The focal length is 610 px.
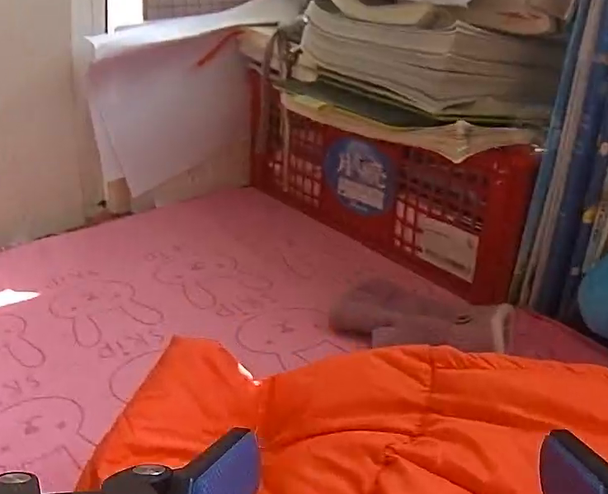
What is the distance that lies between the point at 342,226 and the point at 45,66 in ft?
1.14

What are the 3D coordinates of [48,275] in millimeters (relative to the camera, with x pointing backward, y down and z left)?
(-535, 22, 237)

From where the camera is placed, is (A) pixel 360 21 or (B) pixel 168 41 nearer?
(A) pixel 360 21

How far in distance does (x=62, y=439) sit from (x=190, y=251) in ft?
0.86

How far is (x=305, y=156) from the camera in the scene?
0.66 meters

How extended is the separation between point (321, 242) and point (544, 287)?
223 millimetres

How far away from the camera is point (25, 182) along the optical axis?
0.59 m

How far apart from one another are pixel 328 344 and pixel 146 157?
334 mm

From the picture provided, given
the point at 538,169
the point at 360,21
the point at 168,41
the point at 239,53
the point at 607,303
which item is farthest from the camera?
the point at 239,53

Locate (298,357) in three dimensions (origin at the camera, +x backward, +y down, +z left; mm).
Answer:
(-432, 78, 5)

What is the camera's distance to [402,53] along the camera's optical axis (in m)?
0.45

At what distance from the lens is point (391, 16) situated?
1.559 ft

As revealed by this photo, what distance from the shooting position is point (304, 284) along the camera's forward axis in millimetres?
528

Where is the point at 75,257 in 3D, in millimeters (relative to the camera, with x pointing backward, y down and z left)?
(-569, 7, 222)

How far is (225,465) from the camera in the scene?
0.370ft

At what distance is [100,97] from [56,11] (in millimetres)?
106

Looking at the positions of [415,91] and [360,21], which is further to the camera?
[360,21]

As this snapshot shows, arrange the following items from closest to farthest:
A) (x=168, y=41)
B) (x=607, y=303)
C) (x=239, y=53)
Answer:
(x=607, y=303), (x=168, y=41), (x=239, y=53)

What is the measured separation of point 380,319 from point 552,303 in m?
0.15

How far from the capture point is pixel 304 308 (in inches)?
19.41

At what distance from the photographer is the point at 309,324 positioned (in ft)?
1.54

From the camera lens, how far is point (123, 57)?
1.982ft

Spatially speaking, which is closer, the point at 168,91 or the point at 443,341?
the point at 443,341
